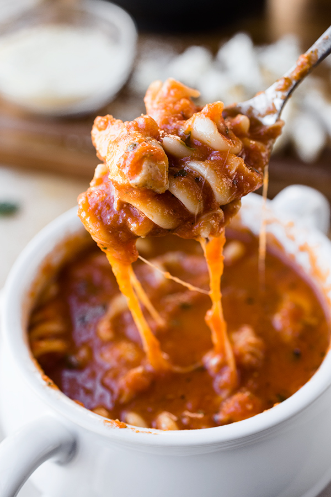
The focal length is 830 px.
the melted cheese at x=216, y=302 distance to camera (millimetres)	262
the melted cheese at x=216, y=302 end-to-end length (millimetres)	47
